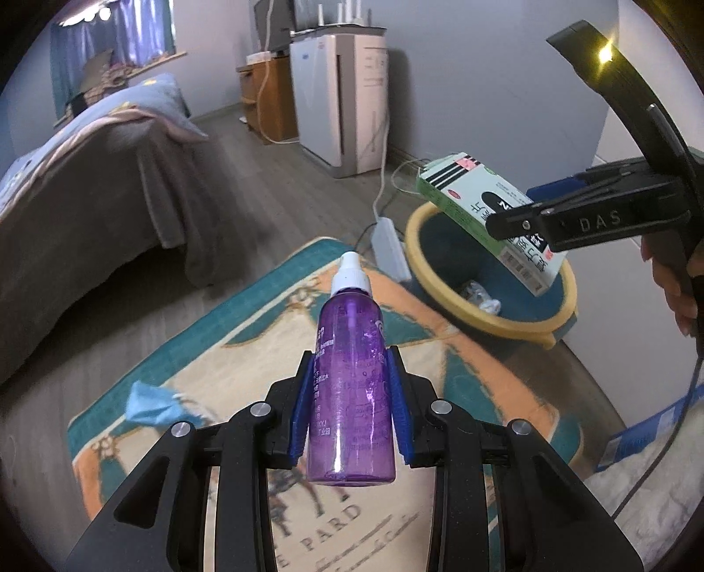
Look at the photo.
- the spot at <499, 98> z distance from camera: 509 millimetres
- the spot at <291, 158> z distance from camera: 1122 millimetres
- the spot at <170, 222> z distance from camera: 485 millimetres
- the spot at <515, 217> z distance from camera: 133 millimetres
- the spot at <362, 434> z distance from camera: 80 millimetres
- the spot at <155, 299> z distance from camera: 605 millimetres
